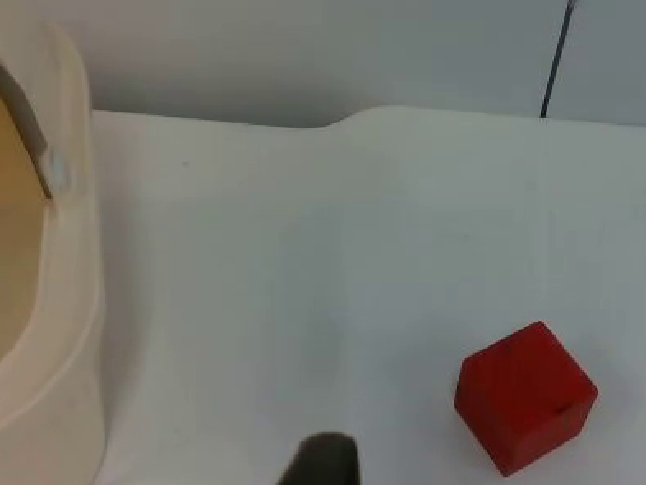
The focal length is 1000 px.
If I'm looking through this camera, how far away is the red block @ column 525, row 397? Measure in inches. Around 19.6 inches.
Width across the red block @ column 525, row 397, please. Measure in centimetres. Around 6.7 centimetres.
